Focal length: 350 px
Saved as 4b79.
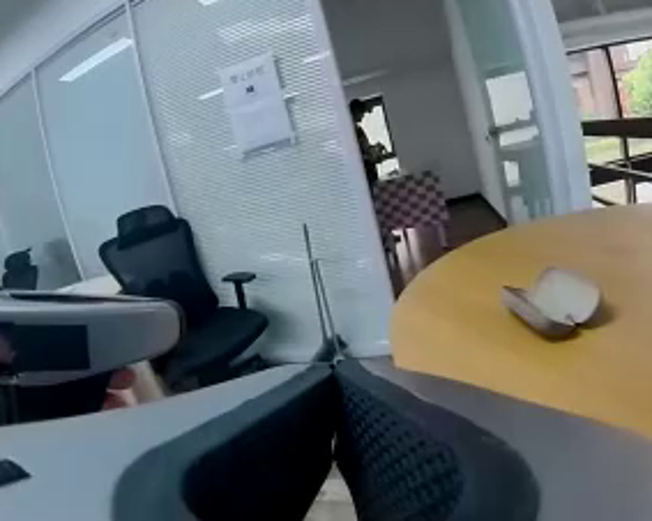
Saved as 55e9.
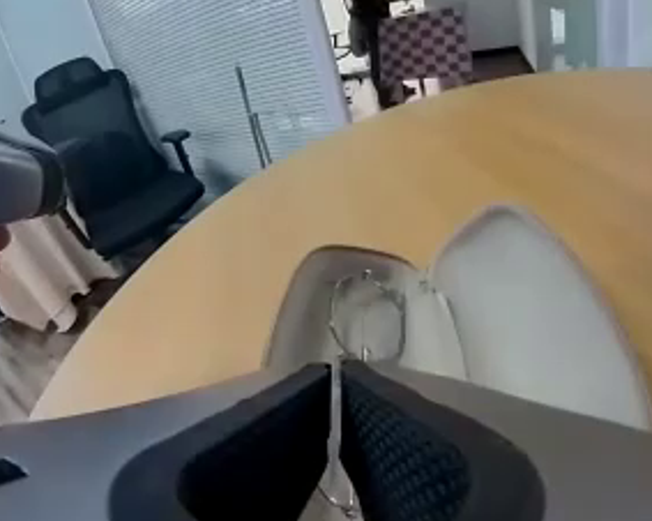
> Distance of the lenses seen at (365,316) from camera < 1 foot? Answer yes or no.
yes
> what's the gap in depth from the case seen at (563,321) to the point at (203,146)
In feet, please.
4.6 feet
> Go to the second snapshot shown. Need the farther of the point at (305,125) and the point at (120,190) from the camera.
the point at (120,190)
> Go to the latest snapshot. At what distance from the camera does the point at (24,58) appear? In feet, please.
5.2 feet
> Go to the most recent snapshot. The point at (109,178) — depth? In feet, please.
4.7 feet
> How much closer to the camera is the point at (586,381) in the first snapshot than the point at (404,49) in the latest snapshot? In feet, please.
5.9 feet
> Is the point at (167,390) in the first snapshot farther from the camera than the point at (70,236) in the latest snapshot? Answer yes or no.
yes
